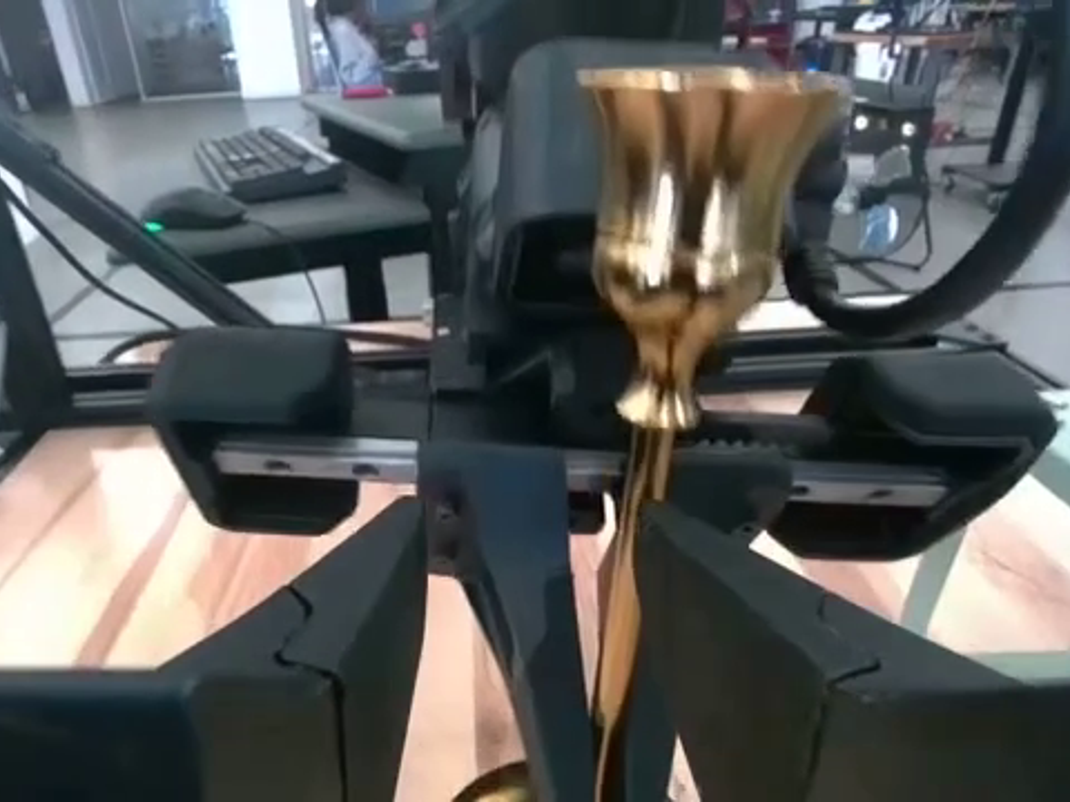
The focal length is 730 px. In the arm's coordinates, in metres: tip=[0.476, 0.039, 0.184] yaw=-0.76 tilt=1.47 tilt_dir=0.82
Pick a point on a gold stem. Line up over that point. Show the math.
Gold stem: at (649, 457)
Going straight down, the gripper lands at: (537, 653)
Gap right in the picture ~ 0.018 m
Gap up in the picture ~ 0.007 m
Picture right, in the arm's axes = (cos(yaw), sin(yaw)) = (cos(-0.76), sin(-0.76)) = (0.725, -0.689)
Picture up, in the arm's axes = (-sin(yaw), cos(yaw)) = (0.689, 0.725)
Move = gap right * picture right + gap up * picture up = 0.018 * (0.725, -0.689) + 0.007 * (0.689, 0.725) = (0.018, -0.007) m
Target = tip + move = (0.476, 0.039) + (0.018, -0.007) = (0.494, 0.032) m
Length of the move = sqrt(0.018**2 + (-0.007)**2) = 0.019 m
Lined up before the move (within 0.02 m)? 0.019 < 0.02, so yes
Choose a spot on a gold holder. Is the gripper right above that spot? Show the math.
Gold holder: at (714, 130)
Going straight down, the gripper lands at: (537, 653)
Gap right in the picture ~ 0.021 m
Gap up in the picture ~ -0.002 m
Picture right, in the arm's axes = (cos(yaw), sin(yaw)) = (cos(-0.76), sin(-0.76)) = (0.725, -0.689)
Picture up, in the arm's axes = (-sin(yaw), cos(yaw)) = (0.689, 0.725)
Move = gap right * picture right + gap up * picture up = 0.021 * (0.725, -0.689) + (-0.002) * (0.689, 0.725) = (0.014, -0.016) m
Target = tip + move = (0.476, 0.039) + (0.014, -0.016) = (0.490, 0.023) m
Length of the move = sqrt(0.014**2 + (-0.016)**2) = 0.021 m
Lined up (within 0.02 m)? 0.021 >= 0.02, so no
